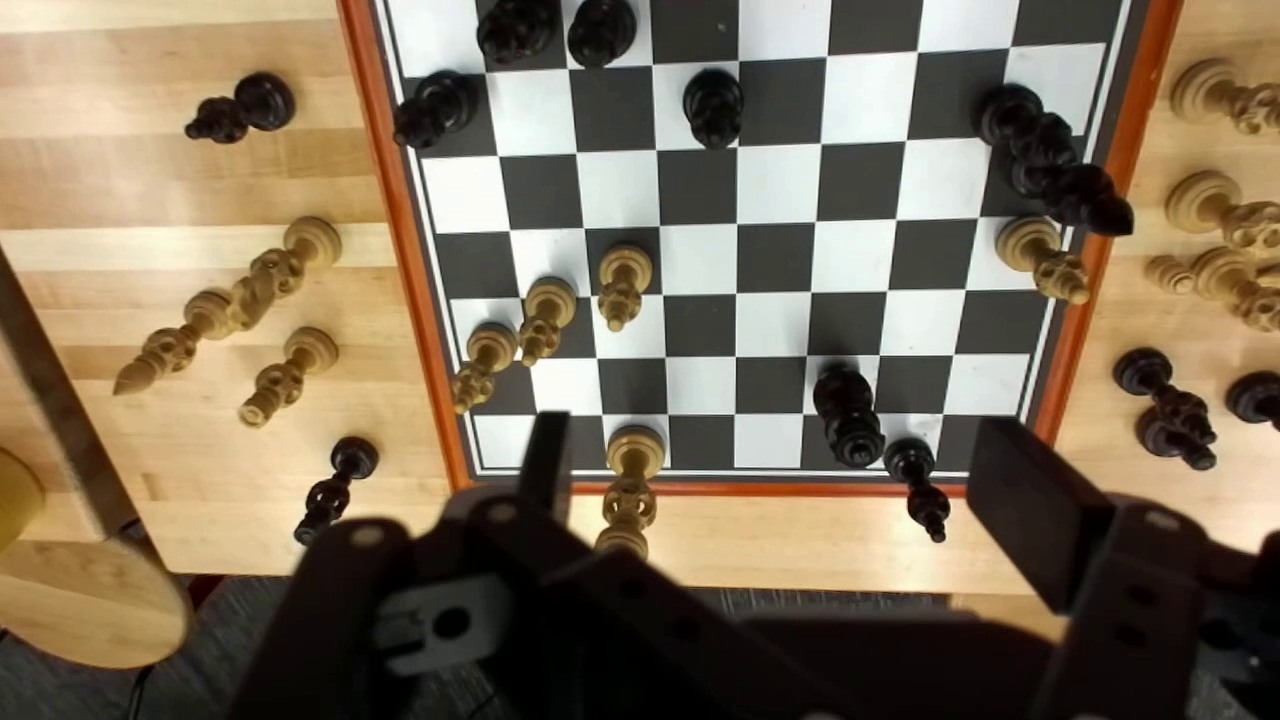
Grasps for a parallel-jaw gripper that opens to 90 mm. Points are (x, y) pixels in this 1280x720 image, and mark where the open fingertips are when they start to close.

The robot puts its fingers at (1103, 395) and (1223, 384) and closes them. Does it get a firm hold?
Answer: Yes

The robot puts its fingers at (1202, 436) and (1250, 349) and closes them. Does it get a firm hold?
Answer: No

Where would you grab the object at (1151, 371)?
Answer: [[1124, 410], [1196, 364]]

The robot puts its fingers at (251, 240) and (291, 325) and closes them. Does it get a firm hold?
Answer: Yes

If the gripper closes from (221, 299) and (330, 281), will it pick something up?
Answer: Yes

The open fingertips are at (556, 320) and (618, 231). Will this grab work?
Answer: No

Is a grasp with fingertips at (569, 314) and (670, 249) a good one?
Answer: Yes

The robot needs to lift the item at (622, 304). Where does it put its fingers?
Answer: [[583, 281], [662, 298]]

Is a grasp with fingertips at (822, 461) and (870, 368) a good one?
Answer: Yes

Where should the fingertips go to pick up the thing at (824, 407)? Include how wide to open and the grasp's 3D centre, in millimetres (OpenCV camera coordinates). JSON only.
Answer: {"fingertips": [[802, 427], [895, 404]], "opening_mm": 49, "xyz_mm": [109, 29, 388]}

